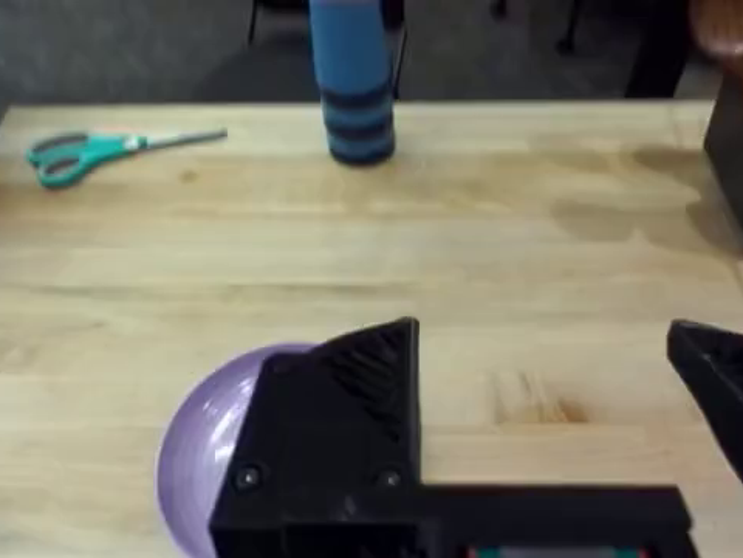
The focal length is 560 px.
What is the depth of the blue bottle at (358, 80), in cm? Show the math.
Actual span ≈ 7.4 cm
Endpoints: (318, 84), (390, 77)
Span in pixels = √((390 - 318)² + (84 - 77)²) = 72 px
Depth = focal length × actual span / span in pixels = 560 × 7.4 / 72 = 57.6 cm
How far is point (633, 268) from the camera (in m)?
0.536
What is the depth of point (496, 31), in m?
2.349
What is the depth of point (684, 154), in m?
0.640
